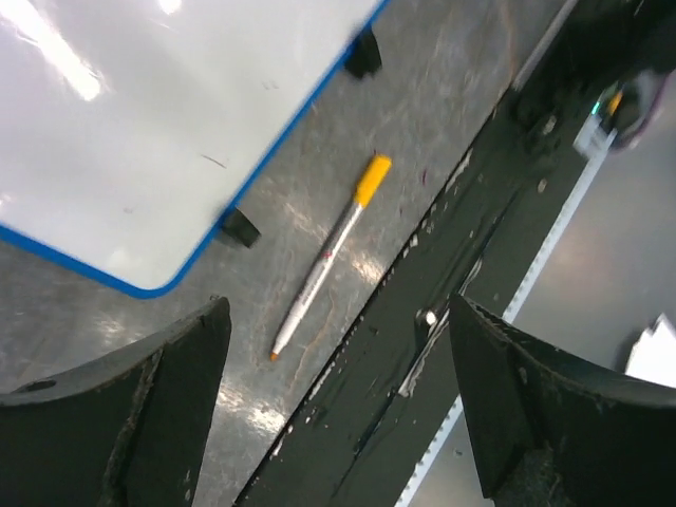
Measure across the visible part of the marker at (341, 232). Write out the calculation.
True size ~ 16.8 cm
Edge pixels: (270, 357), (385, 156)
Size in pixels = sqrt((385 - 270)**2 + (357 - 156)**2) = 232 px
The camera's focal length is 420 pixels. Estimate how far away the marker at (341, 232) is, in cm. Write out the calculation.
Depth = focal length * true size / size in pixels = 420 * 16.8 / 232 = 30.4 cm
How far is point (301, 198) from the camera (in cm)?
29.8
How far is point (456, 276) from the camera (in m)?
0.349
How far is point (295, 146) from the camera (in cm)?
29.5
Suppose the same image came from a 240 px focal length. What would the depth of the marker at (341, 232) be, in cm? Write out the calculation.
Depth = focal length * true size / size in pixels = 240 * 16.8 / 232 = 17.4 cm
